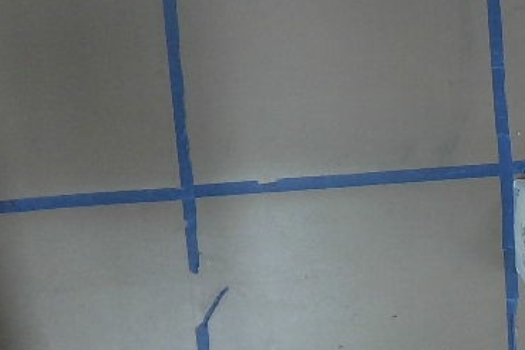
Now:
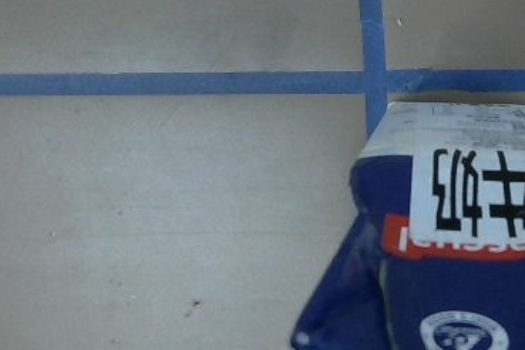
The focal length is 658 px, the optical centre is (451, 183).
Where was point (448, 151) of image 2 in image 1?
out of view
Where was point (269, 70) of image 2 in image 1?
[443, 166]
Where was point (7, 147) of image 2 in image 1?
[283, 223]
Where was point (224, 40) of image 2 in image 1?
[417, 150]
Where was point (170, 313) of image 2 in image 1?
[378, 325]
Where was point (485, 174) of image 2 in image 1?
out of view
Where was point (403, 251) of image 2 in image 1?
out of view
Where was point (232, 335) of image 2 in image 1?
[417, 337]
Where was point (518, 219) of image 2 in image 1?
out of view
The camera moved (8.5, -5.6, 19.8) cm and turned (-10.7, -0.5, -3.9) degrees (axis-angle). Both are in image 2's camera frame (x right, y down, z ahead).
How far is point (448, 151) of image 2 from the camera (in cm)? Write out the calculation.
Same point in image 1: out of view, so can't triangulate
Depth ≈ 19.9 cm
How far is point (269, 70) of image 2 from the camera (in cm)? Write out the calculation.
Same point in image 1: (443, 166)
Lens distortion: small
With the camera's turn undone = (443, 166) rotated by (10.7, 0.5, 3.9) degrees = (454, 41)
Shift in x = 454 − 269 = 185 px
Pixels from centre = 454 − 451 = 3 px
Depth = (focal length × move right − pixels from centre × move ahead) / shift = (658 × 8.5 − 3 × 19.8) / 185 = (5593 − 59.4) / 185 = 5533.6 / 185 = 29.9 cm
